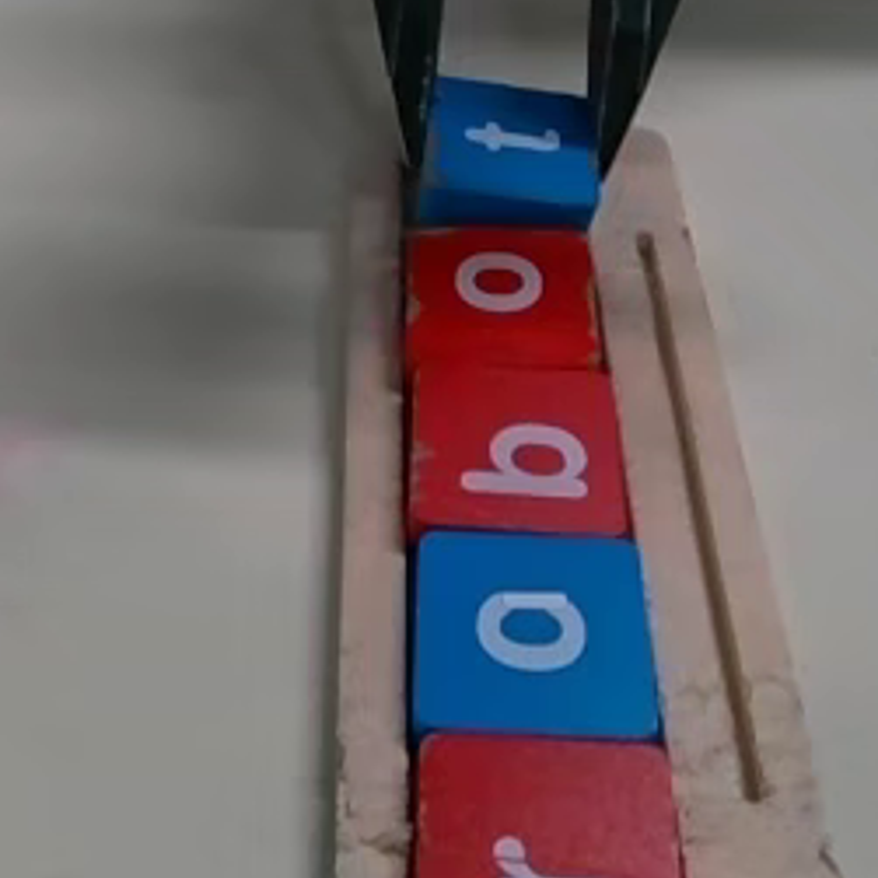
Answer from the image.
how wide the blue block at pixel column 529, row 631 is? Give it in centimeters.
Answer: Around 3.1 centimeters across.
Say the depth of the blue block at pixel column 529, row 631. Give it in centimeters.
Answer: 18.2 centimeters.
